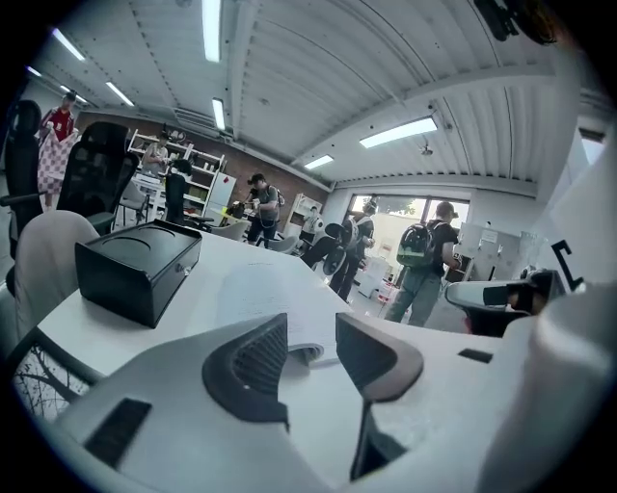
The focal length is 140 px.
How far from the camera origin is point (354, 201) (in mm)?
4530

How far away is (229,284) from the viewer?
0.285m

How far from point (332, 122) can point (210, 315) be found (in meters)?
3.028

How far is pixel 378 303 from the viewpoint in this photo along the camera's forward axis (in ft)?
8.184

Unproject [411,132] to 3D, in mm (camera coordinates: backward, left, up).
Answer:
(-1302, -1230, 1367)

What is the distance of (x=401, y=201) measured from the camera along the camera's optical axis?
322.2 cm

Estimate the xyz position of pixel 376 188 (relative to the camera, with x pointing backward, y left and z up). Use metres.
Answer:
(-3.653, -1.808, 1.528)

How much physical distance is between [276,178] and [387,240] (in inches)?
140.03

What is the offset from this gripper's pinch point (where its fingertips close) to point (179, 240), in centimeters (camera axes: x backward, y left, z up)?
(-12.8, 27.5, 6.0)

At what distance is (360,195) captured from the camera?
4.392 meters

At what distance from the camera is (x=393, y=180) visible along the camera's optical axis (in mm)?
3062

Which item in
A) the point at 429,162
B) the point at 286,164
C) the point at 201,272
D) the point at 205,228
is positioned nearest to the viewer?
the point at 201,272

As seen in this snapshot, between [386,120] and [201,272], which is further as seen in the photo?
[386,120]

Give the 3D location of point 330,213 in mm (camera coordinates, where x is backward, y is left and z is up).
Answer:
(-4933, -677, 1055)

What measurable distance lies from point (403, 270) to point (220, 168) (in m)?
5.194

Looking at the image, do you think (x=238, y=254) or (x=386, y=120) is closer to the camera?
(x=238, y=254)

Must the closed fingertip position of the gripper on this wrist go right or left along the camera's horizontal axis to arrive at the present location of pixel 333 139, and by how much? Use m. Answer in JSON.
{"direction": "right", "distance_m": 0.418}

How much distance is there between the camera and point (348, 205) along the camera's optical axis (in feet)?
14.884

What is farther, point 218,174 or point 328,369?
point 218,174

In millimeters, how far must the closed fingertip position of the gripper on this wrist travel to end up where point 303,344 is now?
93

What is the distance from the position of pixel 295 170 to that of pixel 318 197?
4.064 ft

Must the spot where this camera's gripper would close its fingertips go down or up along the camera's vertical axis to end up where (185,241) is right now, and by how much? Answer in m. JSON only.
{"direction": "up", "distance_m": 0.058}

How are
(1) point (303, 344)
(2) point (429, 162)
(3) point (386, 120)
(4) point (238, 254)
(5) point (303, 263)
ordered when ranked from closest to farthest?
1. (1) point (303, 344)
2. (4) point (238, 254)
3. (5) point (303, 263)
4. (3) point (386, 120)
5. (2) point (429, 162)

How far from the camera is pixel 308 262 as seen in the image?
168.6 centimetres

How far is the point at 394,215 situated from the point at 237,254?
12.354ft

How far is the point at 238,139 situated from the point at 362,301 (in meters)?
5.306

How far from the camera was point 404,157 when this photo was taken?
2.256 m
